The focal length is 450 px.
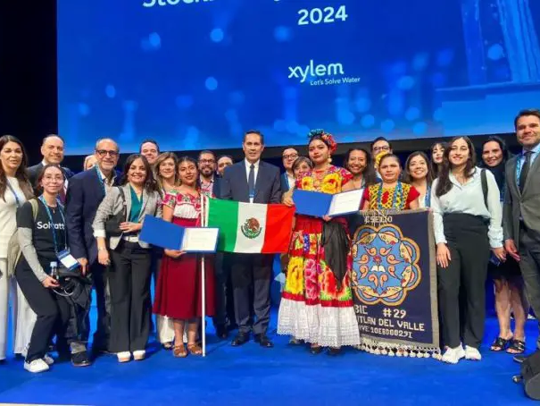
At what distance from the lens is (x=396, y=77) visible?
5483 millimetres

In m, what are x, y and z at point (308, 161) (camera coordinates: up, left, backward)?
(0.41, -0.38, -4.43)

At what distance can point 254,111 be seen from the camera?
5.94 m

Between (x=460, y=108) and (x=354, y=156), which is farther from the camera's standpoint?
(x=460, y=108)

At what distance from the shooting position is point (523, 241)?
10.6 ft

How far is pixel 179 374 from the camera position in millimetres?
3133

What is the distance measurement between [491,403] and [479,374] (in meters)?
0.52

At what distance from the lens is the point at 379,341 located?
11.6 feet

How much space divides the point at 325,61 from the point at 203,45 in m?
1.65

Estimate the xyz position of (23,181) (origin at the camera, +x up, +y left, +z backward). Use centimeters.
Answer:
(18, 198, -363)

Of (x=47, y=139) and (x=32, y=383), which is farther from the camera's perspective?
(x=47, y=139)

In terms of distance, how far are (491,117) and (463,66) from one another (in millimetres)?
683

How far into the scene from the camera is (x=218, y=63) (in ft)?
19.7

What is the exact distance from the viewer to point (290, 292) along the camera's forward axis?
3576 mm

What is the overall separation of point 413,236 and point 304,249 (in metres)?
0.84

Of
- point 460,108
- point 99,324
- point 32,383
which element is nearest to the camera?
point 32,383

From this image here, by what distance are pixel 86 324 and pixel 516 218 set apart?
339 cm

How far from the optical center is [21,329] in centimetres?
354

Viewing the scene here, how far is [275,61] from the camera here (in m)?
5.84

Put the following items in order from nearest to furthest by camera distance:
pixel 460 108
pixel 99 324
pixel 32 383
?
pixel 32 383 → pixel 99 324 → pixel 460 108

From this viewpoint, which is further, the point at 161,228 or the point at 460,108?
the point at 460,108

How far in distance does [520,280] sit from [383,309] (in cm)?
129

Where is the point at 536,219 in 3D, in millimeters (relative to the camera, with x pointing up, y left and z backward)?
(-115, -1860, -3137)
